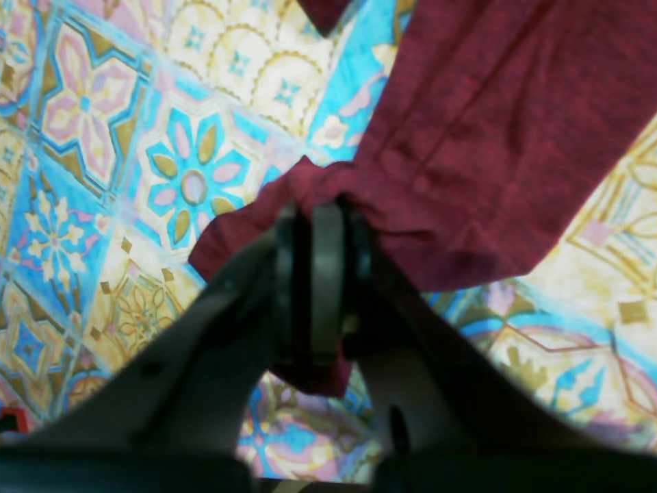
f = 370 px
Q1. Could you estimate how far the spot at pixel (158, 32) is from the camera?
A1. Roughly 18.4 centimetres from the viewpoint.

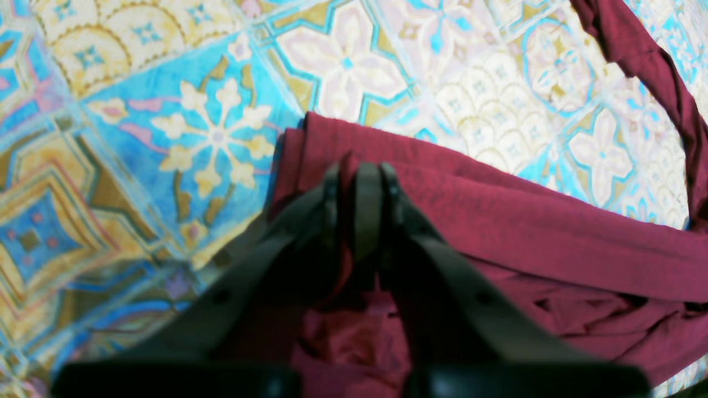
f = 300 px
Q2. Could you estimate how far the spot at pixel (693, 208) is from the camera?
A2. Roughly 31.6 centimetres from the viewpoint.

